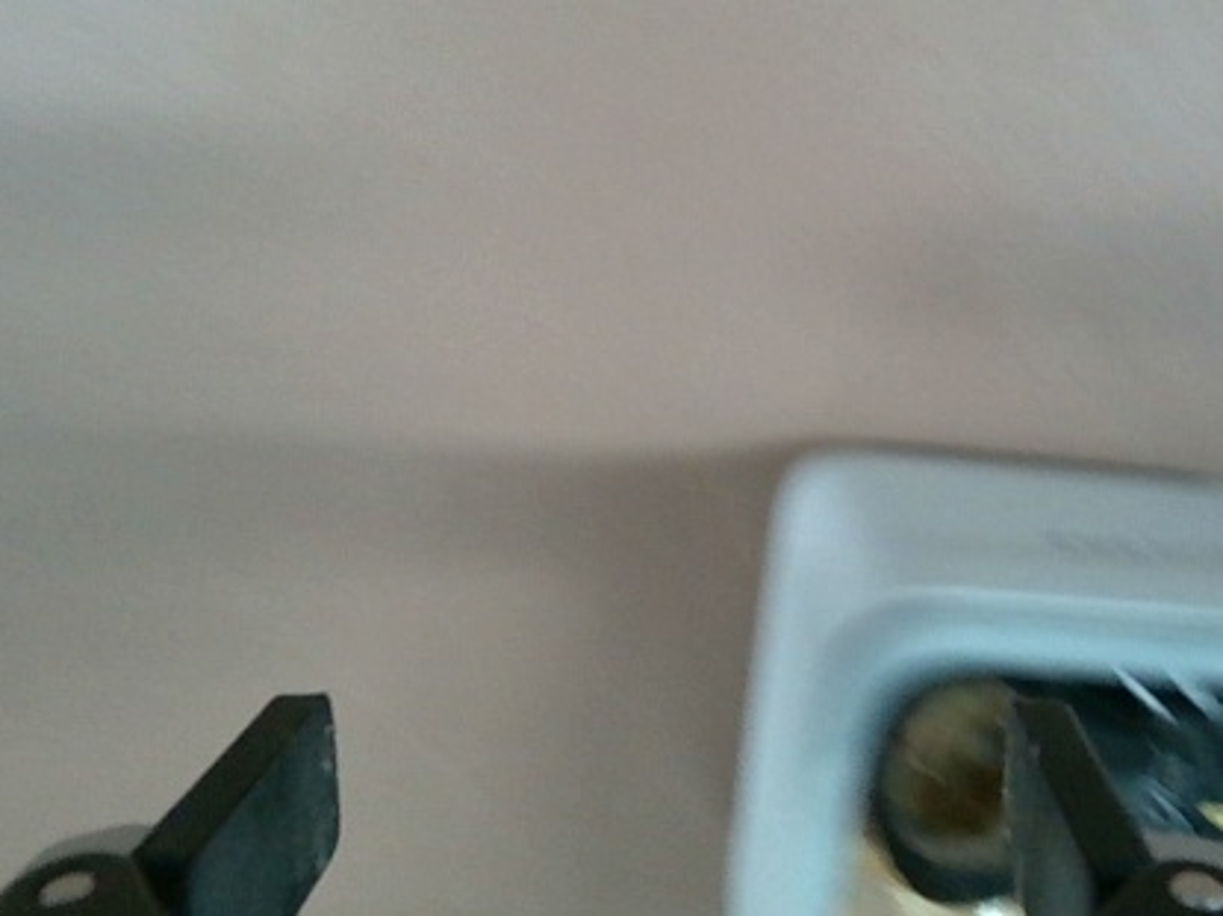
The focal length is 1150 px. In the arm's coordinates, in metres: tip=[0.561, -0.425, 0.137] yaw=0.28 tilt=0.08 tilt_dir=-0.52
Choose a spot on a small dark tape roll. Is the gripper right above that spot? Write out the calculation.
Small dark tape roll: pixel (941, 779)
Where the gripper would land: (673, 499)
Offset right in the picture ≈ 0.046 m
Offset up in the picture ≈ -0.016 m
Picture right, in the arm's axes = (cos(yaw), sin(yaw)) = (cos(0.28), sin(0.28)) = (0.961, 0.276)
Picture up, in the arm's axes = (-sin(yaw), cos(yaw)) = (-0.276, 0.961)
Move = offset right * picture right + offset up * picture up = 0.046 * (0.961, 0.276) + (-0.016) * (-0.276, 0.961) = (0.049, -0.003) m
Target = tip + move = (0.561, -0.425) + (0.049, -0.003) = (0.610, -0.428) m
Length of the move = sqrt(0.049^2 + (-0.003)^2) = 0.049 m
Lined up (within 0.02 m)? 0.049 >= 0.02, so no
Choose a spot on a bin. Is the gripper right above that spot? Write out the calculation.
Bin: pixel (1085, 561)
Where the gripper would land: (673, 499)
Offset right in the picture ≈ 0.079 m
Offset up in the picture ≈ 0.012 m, ignoring height (the point only appears below the landing spot because of the viewpoint)
Picture right, in the arm's axes = (cos(yaw), sin(yaw)) = (cos(0.28), sin(0.28)) = (0.961, 0.276)
Picture up, in the arm's axes = (-sin(yaw), cos(yaw)) = (-0.276, 0.961)
Move = offset right * picture right + offset up * picture up = 0.079 * (0.961, 0.276) + 0.012 * (-0.276, 0.961) = (0.073, 0.033) m
Target = tip + move = (0.561, -0.425) + (0.073, 0.033) = (0.634, -0.392) m
Length of the move = sqrt(0.073^2 + 0.033^2) = 0.080 m
Lined up (within 0.02 m)? 0.080 >= 0.02, so no
